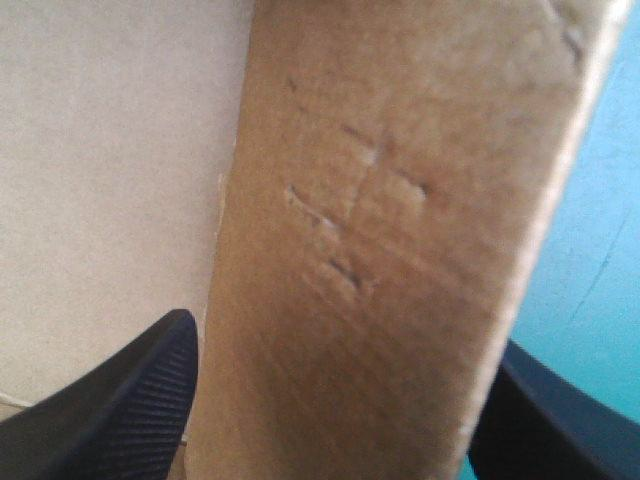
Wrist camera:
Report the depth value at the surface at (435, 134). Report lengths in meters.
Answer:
0.078 m
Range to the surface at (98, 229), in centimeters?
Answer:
18.0 cm
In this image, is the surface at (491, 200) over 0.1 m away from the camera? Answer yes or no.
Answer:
no
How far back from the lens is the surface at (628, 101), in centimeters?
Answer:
16.0 cm
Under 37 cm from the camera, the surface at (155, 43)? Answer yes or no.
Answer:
yes
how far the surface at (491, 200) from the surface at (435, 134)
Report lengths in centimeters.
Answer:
1.4 cm
